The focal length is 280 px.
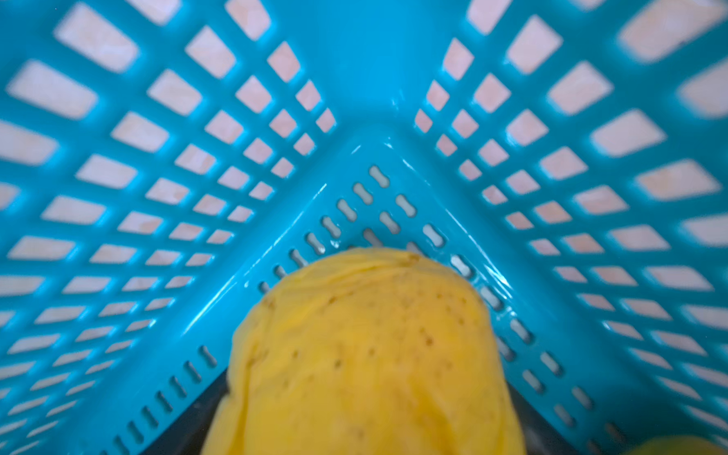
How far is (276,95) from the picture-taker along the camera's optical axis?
7.4cm

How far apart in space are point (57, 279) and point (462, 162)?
0.122m

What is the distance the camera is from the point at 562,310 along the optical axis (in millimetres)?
103

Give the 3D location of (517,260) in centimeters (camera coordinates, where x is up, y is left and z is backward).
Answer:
(-1.1, -5.7, -10.4)

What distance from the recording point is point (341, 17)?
0.063 meters

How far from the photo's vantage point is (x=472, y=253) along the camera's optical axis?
105 millimetres

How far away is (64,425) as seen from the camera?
0.118 meters

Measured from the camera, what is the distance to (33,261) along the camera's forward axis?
0.213 ft

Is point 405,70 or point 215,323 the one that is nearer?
point 405,70

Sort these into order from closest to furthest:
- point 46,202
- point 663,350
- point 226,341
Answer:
point 46,202 < point 663,350 < point 226,341

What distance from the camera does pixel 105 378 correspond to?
0.115 metres

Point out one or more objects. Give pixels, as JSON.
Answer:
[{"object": "yellow fruit", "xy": [365, 361]}]

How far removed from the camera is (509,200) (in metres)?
0.090

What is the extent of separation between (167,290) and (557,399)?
0.151m

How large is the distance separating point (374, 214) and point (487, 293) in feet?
0.166

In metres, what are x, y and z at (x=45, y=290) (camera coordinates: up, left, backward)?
(-0.016, 0.085, -0.072)

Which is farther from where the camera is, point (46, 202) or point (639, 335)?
point (639, 335)

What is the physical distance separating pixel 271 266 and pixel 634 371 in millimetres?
137
